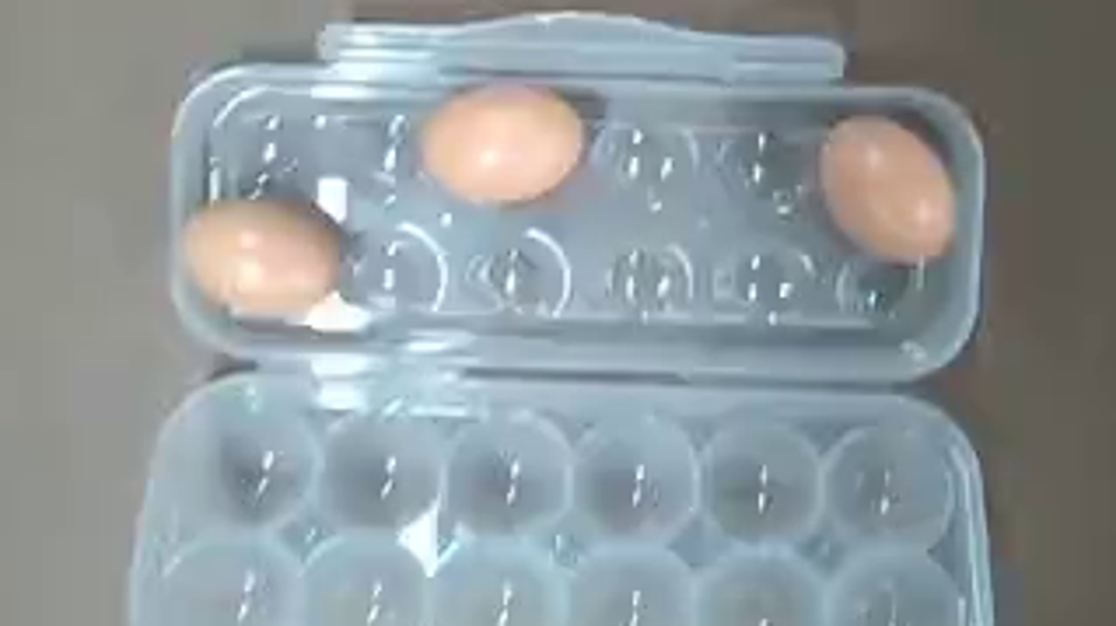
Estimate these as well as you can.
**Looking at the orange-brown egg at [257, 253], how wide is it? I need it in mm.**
54 mm

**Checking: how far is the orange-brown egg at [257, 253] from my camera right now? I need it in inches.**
19.1 in

